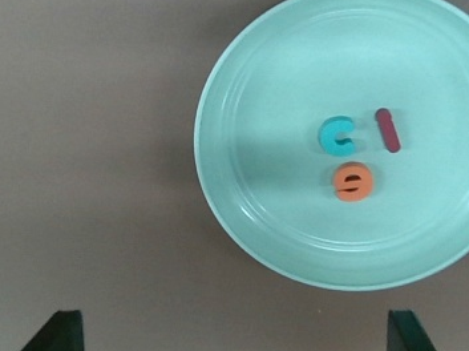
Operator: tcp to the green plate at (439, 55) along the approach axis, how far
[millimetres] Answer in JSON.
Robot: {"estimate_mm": 147}
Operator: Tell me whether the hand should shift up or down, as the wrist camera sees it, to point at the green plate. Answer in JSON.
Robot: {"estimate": "up"}
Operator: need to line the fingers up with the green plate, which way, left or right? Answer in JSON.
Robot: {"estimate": "right"}
